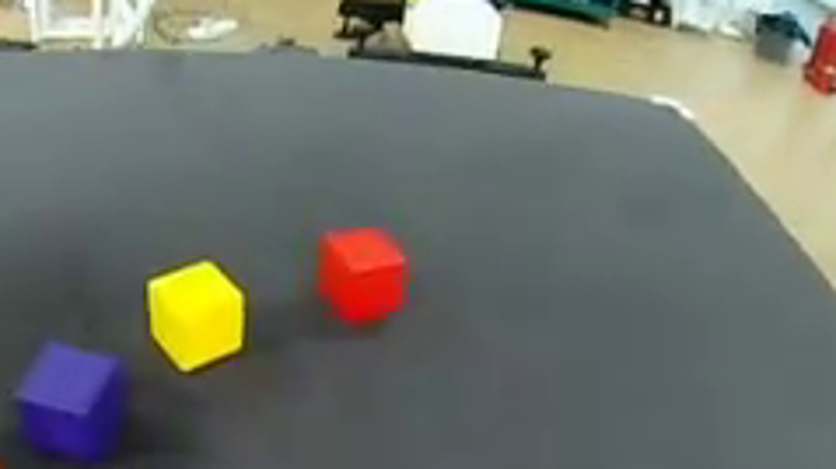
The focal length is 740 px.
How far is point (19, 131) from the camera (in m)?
0.458
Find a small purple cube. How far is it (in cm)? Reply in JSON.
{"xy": [75, 386], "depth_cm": 25.9}
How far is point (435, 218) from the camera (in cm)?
42.3
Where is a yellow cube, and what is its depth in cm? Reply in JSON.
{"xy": [197, 313], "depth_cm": 29.9}
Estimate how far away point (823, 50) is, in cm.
352.6
